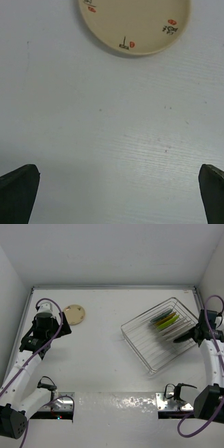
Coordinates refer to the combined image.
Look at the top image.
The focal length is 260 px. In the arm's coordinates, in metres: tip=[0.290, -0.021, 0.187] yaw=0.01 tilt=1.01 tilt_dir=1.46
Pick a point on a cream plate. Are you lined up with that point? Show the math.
Cream plate: pixel (134, 11)
Going straight down, the gripper lands at: (95, 170)
Gap right in the image ≈ 0.049 m
Gap up in the image ≈ 0.210 m
Image right, in the arm's axes = (cos(yaw), sin(yaw)) = (cos(0.01), sin(0.01)) = (1.000, 0.010)
Image up, in the arm's axes = (-sin(yaw), cos(yaw)) = (-0.010, 1.000)
Move = gap right · image right + gap up · image up = 0.049 · (1.000, 0.010) + 0.210 · (-0.010, 1.000) = (0.047, 0.210) m
Target = tip + move = (0.290, -0.021) + (0.047, 0.210) = (0.337, 0.189) m
Length of the move = √(0.047² + 0.210²) = 0.215 m
Lined up (within 0.02 m)? 0.215 ≥ 0.02, so no
